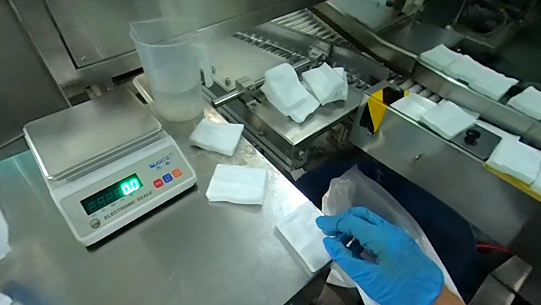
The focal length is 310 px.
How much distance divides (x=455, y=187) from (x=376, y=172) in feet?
1.929

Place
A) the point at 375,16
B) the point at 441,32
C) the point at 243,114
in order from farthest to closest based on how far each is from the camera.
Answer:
the point at 375,16
the point at 441,32
the point at 243,114

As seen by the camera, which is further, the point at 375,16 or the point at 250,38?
the point at 375,16

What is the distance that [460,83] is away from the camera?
72.1 centimetres

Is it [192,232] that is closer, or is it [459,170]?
[192,232]

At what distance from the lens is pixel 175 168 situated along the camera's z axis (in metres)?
0.498

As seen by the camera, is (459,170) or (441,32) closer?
(459,170)

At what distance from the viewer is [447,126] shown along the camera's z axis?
632 mm

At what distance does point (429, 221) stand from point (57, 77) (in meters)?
1.252

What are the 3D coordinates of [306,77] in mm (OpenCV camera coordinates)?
(83, -172, 702)

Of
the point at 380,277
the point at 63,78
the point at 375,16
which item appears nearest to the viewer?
the point at 380,277

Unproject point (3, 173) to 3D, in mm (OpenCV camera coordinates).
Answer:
(-456, 36, 523)

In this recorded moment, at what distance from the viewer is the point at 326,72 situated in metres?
0.695

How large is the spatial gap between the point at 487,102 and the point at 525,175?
0.238 meters

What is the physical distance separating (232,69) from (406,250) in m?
0.603

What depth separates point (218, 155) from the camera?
0.568m

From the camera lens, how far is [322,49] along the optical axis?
0.793 m

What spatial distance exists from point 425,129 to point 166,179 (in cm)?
49.6

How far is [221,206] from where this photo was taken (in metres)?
0.498

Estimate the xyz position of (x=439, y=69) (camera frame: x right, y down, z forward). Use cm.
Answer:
(40.3, -19.8, 72.8)

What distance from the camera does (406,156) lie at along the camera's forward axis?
2.177 feet

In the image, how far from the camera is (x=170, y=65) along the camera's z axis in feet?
1.829

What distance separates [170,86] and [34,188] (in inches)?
11.19
